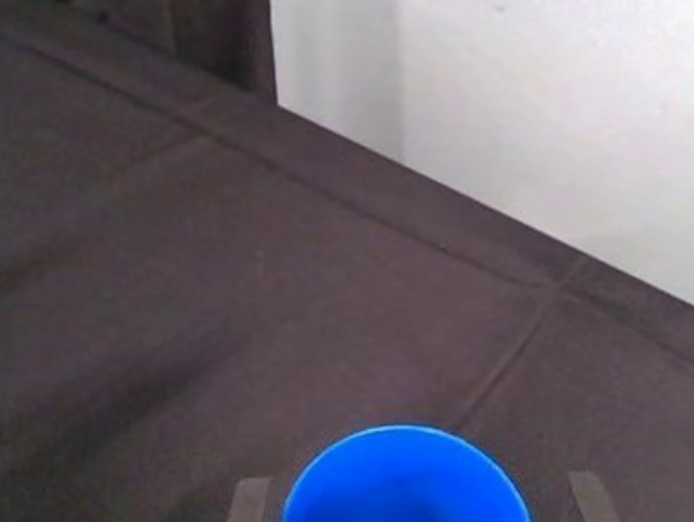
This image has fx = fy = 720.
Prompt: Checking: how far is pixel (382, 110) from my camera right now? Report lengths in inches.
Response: approximately 33.1in

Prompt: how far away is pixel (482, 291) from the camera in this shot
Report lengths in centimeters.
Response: approximately 38.3cm

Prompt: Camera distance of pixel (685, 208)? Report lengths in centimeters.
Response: approximately 63.7cm

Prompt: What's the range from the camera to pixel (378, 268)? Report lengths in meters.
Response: approximately 0.397m

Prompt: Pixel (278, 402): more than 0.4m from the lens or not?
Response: nope

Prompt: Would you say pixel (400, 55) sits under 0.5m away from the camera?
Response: nope

